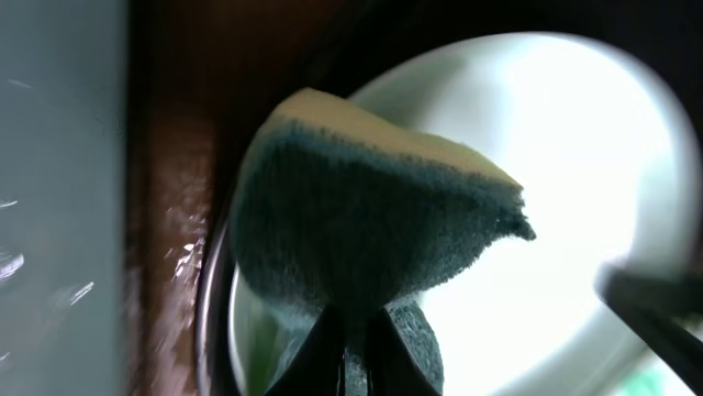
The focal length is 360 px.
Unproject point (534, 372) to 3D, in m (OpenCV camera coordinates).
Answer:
(0.101, 0.097, 0.199)

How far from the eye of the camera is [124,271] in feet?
0.395

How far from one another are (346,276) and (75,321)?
102 mm

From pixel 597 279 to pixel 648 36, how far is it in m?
0.116

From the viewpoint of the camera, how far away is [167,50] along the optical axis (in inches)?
4.07

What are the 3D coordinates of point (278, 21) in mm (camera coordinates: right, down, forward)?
(-24, -54, 109)

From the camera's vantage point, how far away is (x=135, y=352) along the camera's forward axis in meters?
0.133

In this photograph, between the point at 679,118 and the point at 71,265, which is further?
the point at 679,118

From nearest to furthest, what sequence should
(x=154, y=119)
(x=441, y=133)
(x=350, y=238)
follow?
(x=350, y=238) → (x=154, y=119) → (x=441, y=133)

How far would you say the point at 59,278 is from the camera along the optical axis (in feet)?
0.378

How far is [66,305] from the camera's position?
11.9cm

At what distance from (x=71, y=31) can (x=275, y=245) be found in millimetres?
80

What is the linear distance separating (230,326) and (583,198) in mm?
162

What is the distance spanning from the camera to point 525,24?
12.9 cm

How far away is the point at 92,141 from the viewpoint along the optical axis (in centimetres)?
10.5

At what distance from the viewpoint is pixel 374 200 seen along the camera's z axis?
0.084 meters

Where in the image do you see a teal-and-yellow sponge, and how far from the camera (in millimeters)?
[363, 220], 85 millimeters

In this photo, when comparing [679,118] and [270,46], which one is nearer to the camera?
[270,46]
